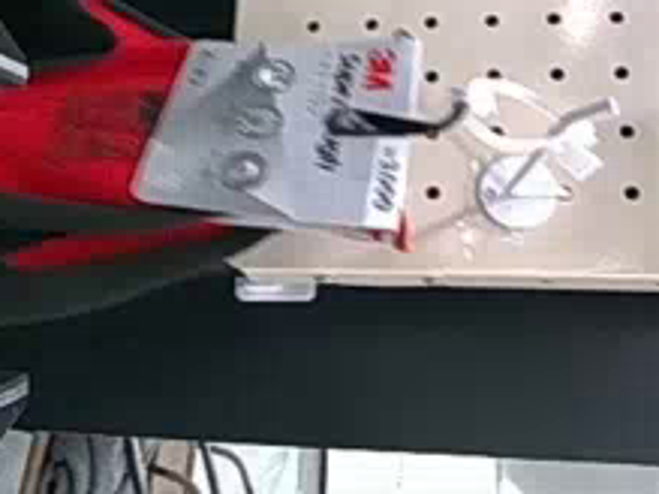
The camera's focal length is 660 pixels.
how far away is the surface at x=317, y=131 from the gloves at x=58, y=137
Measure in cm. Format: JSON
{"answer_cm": 9.2}

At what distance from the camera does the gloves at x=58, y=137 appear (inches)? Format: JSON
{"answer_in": 8.9}

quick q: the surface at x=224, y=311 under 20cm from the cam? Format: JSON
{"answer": false}

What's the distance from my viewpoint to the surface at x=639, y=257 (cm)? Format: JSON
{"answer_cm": 28.7}

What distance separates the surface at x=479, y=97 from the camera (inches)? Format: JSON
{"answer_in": 8.4}

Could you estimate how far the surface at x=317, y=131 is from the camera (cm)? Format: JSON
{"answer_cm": 21.8}

